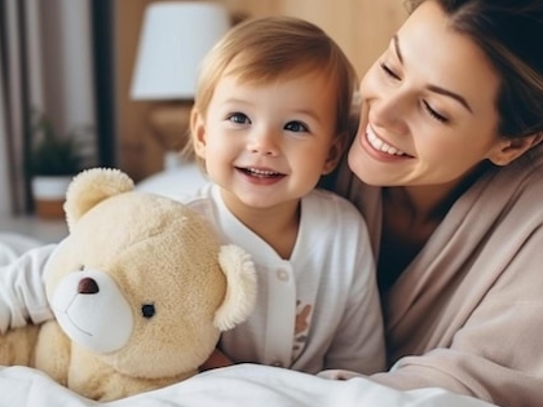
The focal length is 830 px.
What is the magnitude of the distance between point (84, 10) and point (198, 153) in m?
1.92

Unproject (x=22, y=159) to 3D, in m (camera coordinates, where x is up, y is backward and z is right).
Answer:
(0.14, -2.75, -0.81)

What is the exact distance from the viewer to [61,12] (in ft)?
9.36

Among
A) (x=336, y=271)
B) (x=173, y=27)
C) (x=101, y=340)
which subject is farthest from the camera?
(x=173, y=27)

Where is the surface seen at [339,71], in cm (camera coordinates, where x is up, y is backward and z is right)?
(16, -103, 8)

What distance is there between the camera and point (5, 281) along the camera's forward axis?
39.4 inches

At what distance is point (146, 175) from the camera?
2.83 m

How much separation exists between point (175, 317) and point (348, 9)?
4.94 ft

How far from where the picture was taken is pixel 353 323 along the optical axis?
107 cm

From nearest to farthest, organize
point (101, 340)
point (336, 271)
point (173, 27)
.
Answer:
point (101, 340), point (336, 271), point (173, 27)

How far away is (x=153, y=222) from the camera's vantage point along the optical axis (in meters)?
0.91

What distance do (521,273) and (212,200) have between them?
1.30 feet

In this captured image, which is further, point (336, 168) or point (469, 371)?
point (336, 168)

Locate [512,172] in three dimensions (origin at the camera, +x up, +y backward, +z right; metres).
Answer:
(0.04, -1.06, 0.31)

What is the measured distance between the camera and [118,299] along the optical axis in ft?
2.81

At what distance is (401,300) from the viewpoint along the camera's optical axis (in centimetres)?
110

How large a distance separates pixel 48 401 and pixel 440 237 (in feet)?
1.73

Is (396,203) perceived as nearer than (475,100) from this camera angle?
No

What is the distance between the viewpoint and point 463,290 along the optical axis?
1.02 meters

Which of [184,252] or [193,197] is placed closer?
[184,252]

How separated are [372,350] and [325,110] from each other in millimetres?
313

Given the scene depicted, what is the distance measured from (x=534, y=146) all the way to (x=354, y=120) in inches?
9.2

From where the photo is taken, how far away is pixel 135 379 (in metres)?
0.92
